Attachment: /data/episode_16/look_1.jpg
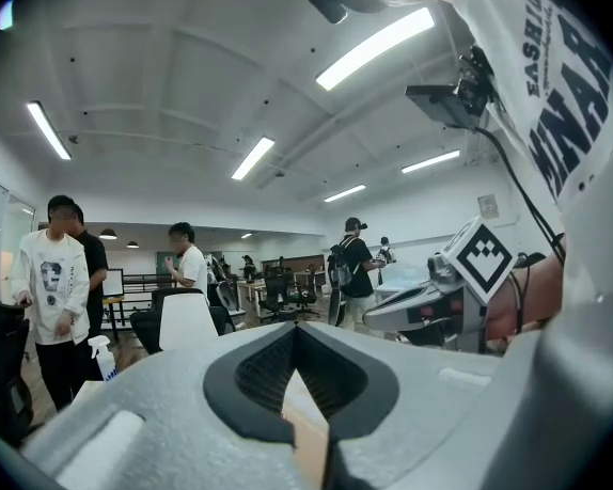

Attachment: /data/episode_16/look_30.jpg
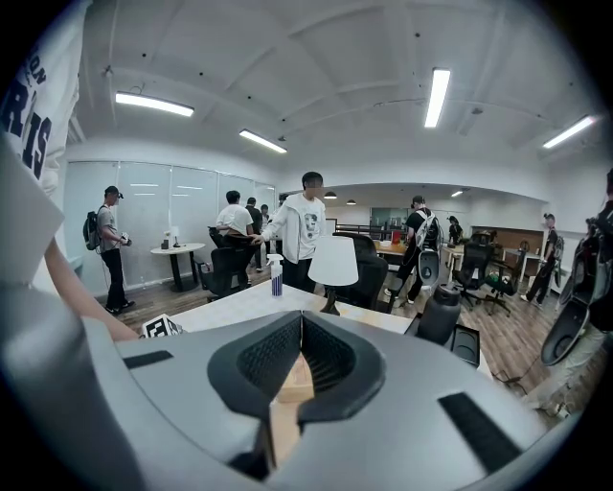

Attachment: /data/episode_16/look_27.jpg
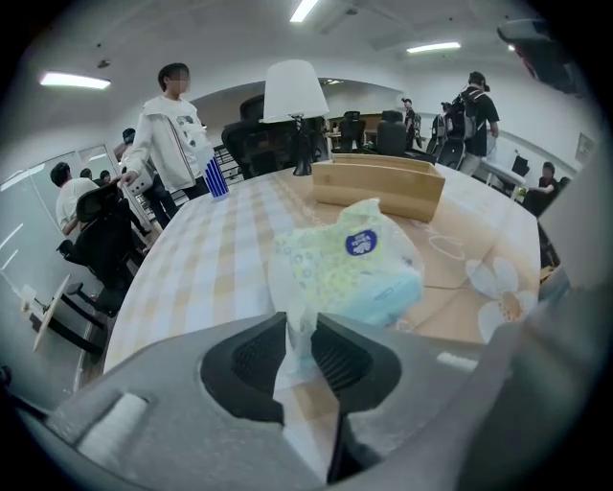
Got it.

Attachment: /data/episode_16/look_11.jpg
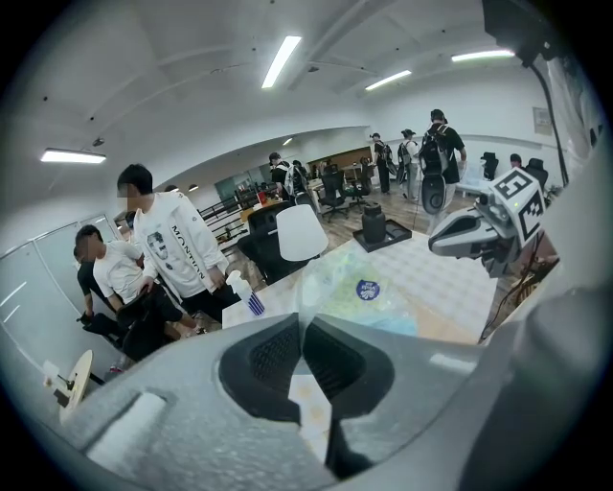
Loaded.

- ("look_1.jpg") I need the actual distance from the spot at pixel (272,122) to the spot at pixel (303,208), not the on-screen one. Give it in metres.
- 3.2 meters
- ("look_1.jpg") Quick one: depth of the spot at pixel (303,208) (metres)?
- 5.5 meters
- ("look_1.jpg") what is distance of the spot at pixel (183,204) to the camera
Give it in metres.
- 2.9 meters
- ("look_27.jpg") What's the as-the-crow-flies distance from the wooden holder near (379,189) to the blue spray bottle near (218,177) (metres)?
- 0.4 meters
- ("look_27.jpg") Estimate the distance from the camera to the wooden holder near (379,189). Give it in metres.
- 0.2 meters
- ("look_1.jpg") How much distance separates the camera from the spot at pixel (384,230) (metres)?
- 4.7 meters
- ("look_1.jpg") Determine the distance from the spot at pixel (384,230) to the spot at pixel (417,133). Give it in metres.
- 2.8 meters
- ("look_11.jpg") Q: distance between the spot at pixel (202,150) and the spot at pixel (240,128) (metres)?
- 1.0 meters
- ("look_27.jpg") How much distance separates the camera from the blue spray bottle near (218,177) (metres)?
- 0.4 meters
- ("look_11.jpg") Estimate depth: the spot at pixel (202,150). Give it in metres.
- 2.4 meters
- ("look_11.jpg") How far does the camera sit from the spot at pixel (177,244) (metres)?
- 0.7 meters
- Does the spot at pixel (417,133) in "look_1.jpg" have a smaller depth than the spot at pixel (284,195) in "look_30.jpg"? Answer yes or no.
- Yes
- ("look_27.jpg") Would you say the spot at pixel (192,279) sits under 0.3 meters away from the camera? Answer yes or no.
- Yes
